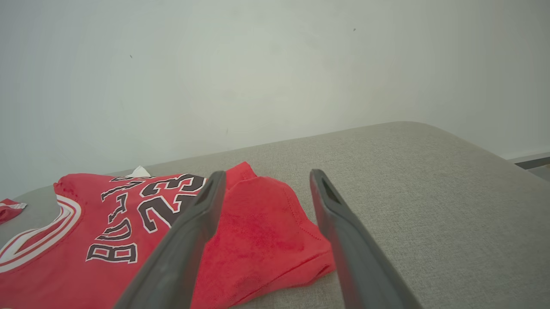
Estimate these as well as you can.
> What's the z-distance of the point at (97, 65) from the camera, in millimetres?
Somewhere near 533mm.
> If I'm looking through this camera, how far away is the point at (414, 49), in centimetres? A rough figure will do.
Roughly 53cm.
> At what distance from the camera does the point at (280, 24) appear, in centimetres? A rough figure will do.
51cm, roughly.
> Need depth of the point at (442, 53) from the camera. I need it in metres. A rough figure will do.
Its depth is about 0.54m.
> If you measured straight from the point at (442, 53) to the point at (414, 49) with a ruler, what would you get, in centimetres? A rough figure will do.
Around 8cm, point to point.
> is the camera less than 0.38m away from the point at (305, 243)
yes
